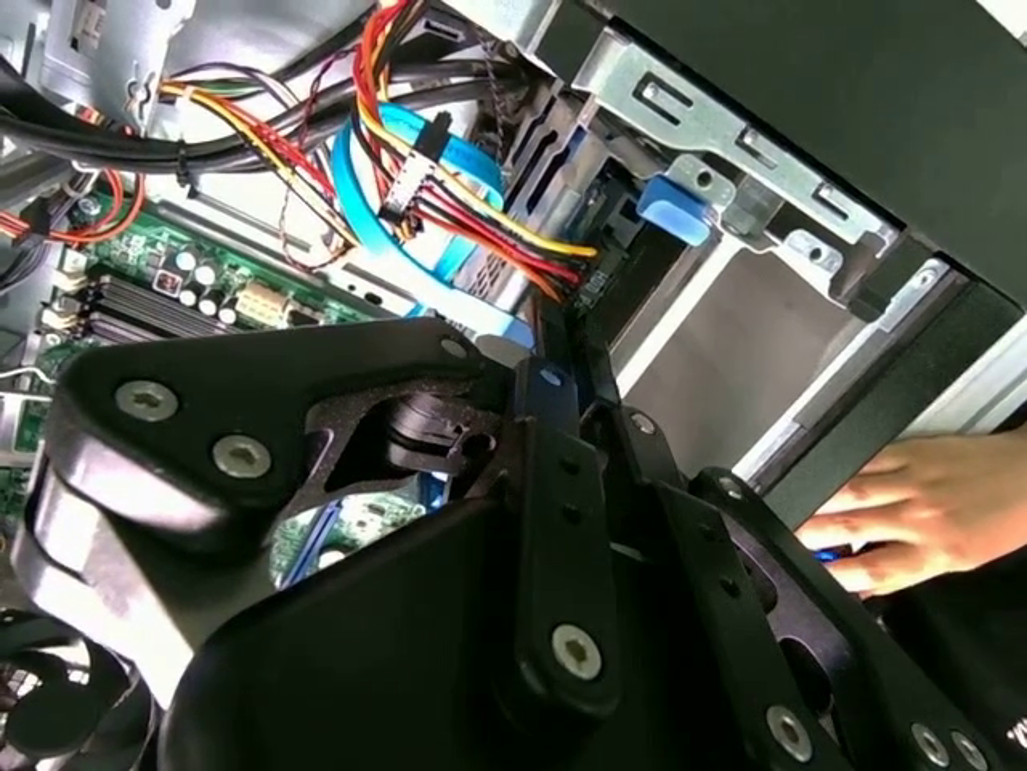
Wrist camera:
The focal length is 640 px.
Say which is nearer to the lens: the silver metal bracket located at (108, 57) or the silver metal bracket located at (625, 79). silver metal bracket located at (625, 79)
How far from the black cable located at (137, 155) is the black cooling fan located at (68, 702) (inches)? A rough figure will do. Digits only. 10
